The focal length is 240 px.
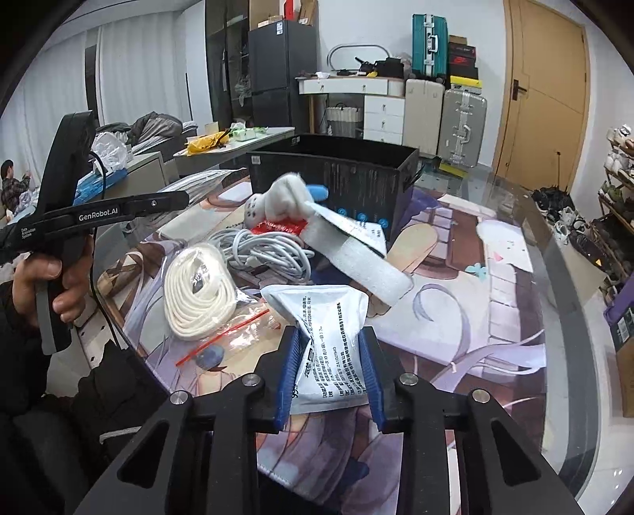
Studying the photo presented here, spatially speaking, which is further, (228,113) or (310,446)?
(228,113)

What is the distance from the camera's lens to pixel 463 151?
150.5cm

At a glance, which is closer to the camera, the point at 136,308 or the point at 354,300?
the point at 354,300

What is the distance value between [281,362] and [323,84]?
91.86 inches

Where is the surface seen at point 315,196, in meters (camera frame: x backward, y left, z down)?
(-0.204, 0.012, -0.068)

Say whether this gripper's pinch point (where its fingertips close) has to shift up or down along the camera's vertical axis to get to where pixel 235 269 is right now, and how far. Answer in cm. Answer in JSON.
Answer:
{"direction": "up", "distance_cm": 4.1}

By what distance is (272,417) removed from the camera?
0.199ft

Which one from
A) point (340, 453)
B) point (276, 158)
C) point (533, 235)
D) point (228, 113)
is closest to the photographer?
point (340, 453)

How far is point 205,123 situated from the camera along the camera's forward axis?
2486mm

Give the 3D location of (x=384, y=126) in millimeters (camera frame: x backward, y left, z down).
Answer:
(-1737, -467, -1246)

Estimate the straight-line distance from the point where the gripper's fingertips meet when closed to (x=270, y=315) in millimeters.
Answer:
59

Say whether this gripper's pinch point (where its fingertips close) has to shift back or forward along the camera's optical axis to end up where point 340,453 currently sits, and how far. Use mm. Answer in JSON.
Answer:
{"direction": "back", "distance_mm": 29}

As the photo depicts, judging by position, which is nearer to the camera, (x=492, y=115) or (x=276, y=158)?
(x=276, y=158)

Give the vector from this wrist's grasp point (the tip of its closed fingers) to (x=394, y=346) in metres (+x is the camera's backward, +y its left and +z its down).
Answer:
(-0.021, -0.041, 0.010)

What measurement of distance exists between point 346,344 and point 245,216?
0.177 m

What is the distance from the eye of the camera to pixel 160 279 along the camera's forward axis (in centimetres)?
19.5

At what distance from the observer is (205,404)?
0.063m

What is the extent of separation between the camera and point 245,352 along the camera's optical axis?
0.479 ft

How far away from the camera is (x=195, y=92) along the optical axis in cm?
217.8

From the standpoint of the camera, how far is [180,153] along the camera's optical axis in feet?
3.665

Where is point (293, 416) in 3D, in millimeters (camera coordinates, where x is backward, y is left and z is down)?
(-116, 20, 78)

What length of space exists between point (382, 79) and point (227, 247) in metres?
2.038

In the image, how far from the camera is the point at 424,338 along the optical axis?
15.3cm

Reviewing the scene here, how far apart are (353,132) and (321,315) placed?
2.261 meters

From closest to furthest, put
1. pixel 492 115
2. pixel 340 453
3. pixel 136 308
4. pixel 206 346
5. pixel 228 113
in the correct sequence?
pixel 340 453
pixel 206 346
pixel 136 308
pixel 492 115
pixel 228 113

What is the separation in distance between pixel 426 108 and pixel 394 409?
2.061 meters

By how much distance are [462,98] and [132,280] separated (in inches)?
81.05
